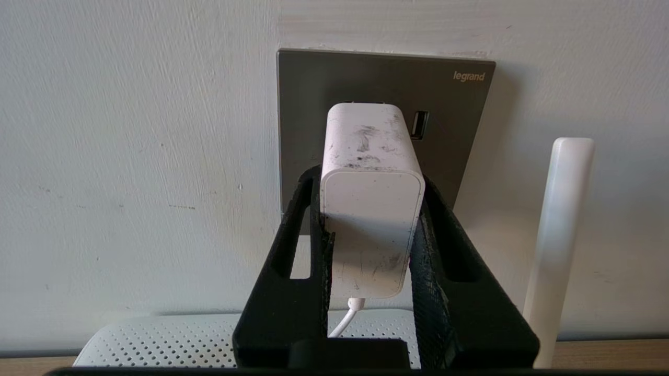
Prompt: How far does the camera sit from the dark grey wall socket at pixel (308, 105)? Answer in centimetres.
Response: 13.8 cm.

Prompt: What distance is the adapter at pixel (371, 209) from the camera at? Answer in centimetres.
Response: 10.0 cm.

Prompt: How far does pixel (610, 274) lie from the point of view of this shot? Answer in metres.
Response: 0.229 m.

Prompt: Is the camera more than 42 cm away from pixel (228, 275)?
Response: Nope.

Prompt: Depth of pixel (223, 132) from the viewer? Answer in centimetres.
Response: 15.3 cm.

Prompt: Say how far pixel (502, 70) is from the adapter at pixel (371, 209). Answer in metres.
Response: 0.098 m.

